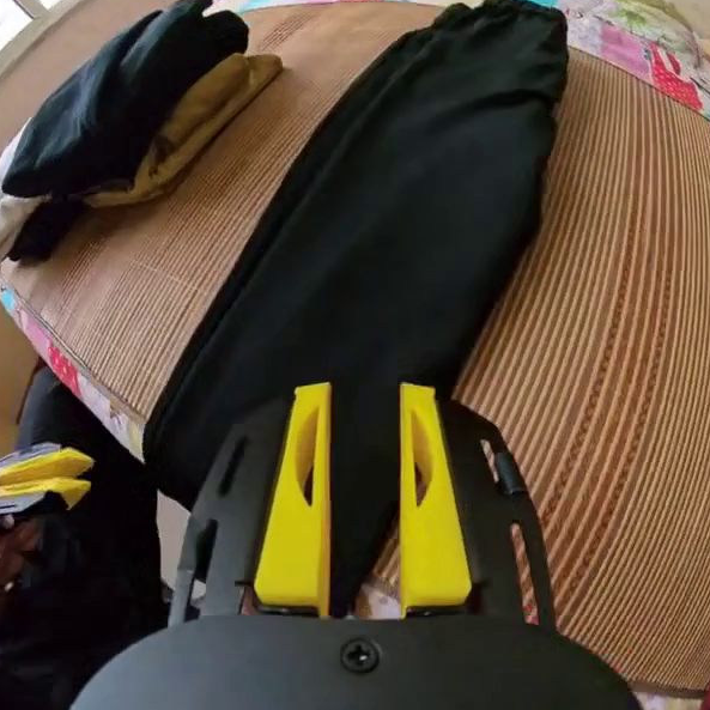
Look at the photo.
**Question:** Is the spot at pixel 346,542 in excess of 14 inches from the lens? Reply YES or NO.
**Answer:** NO

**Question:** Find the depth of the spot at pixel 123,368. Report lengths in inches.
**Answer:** 10.5 inches

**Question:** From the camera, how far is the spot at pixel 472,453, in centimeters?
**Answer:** 8.6 centimeters

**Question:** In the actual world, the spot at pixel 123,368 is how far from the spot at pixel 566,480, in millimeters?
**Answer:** 369 millimeters

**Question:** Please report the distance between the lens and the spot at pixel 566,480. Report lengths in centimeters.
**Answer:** 18.7 centimeters

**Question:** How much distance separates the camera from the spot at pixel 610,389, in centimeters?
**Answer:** 19.9 centimeters

